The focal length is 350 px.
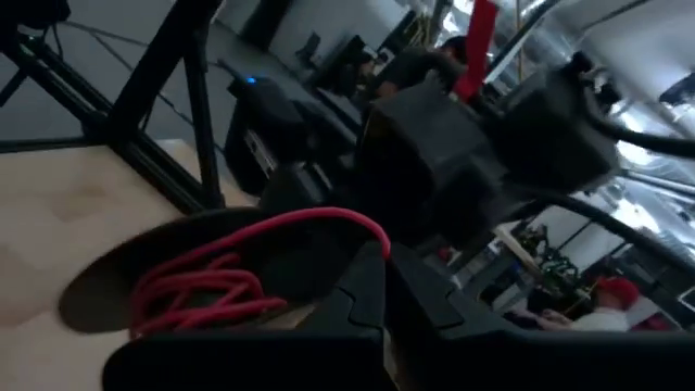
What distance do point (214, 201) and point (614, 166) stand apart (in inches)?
20.67

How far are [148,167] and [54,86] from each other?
19.6cm

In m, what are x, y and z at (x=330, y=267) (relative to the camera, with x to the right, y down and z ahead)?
(-0.008, 0.029, 0.142)

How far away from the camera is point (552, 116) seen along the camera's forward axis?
0.154 metres

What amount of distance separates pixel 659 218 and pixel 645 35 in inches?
83.25

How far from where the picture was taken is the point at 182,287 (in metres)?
0.120

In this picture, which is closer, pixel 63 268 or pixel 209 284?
pixel 209 284

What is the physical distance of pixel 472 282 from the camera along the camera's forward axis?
2.463 metres

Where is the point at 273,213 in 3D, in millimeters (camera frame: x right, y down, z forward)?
(-33, 7, 150)

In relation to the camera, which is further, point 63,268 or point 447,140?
point 63,268

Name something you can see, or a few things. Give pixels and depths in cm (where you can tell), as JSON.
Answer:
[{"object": "red wire", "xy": [381, 236]}, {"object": "spool", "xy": [163, 276], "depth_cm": 12.1}]

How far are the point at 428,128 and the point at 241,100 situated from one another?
0.358ft

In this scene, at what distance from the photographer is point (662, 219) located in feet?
12.865

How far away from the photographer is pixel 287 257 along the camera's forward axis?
0.139 meters

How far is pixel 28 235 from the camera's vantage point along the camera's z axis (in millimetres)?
361

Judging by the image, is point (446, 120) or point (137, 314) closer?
point (137, 314)

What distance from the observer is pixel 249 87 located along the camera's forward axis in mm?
187

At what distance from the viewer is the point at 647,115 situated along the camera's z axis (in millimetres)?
3421
